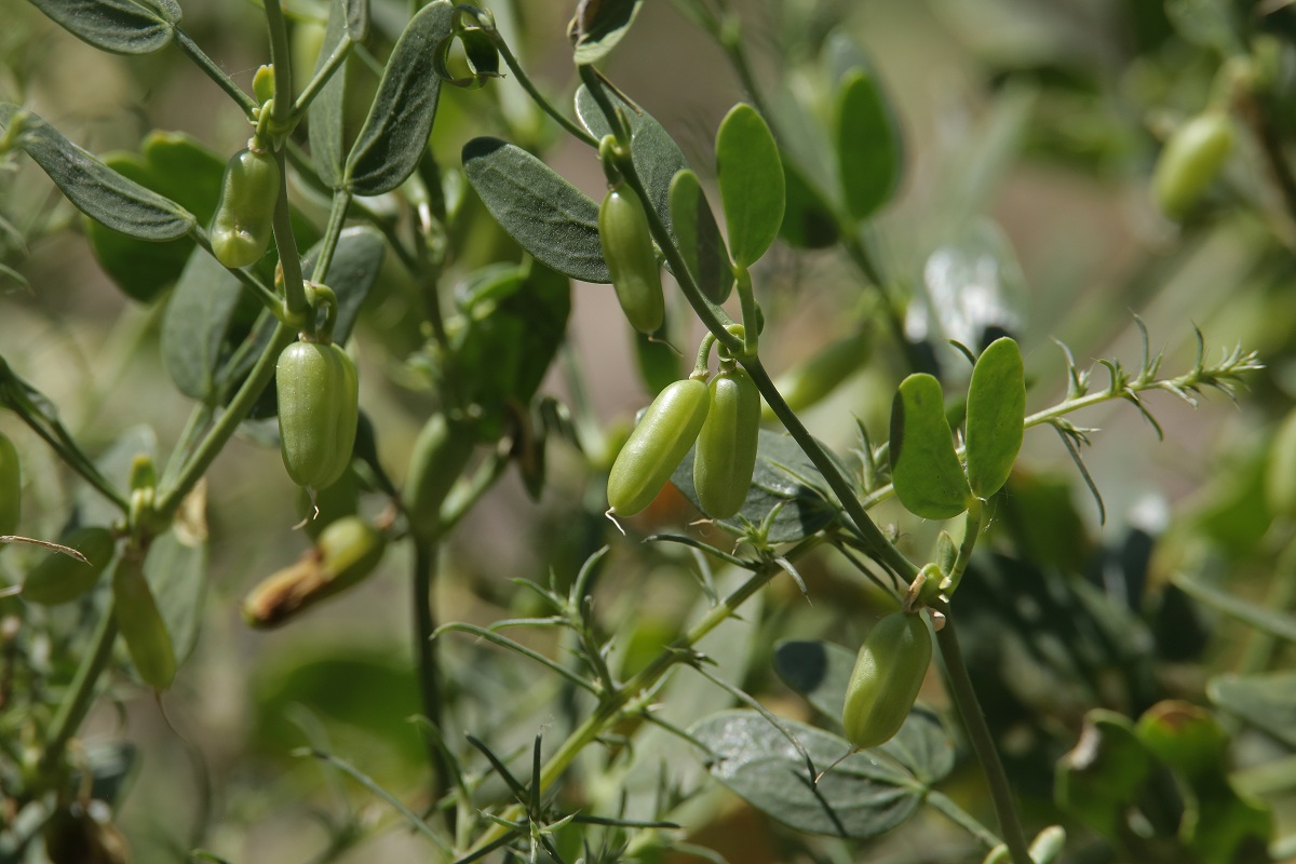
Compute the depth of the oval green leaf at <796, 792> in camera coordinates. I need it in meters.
roughly 0.339 metres
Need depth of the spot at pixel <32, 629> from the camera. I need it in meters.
roughly 0.398 metres
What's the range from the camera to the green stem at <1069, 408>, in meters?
roughly 0.290 metres
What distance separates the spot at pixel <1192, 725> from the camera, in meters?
roughly 0.387 metres
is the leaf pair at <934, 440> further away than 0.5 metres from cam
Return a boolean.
false
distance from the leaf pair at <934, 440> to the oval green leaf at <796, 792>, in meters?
roughly 0.084 metres
